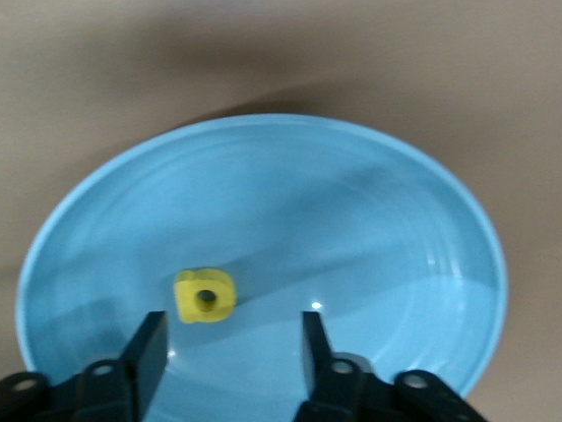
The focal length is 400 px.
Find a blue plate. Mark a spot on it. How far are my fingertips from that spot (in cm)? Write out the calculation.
Where the fingertips would meet: pixel (233, 331), depth: about 16.4 cm
Blue plate: pixel (387, 228), depth: about 16.5 cm
Ahead = object depth - fingertip depth = 16.5 - 16.4 = 0.1 cm
Right of the fingertips: about 6.5 cm
Down from the fingertips: about -4.3 cm
Distance = sqrt(ahead^2 + right^2 + down^2) = sqrt(0.1^2 + 6.5^2 + (-4.3)^2) = 7.8 cm
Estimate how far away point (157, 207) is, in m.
0.156
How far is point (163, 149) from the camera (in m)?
0.133
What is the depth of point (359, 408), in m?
0.101
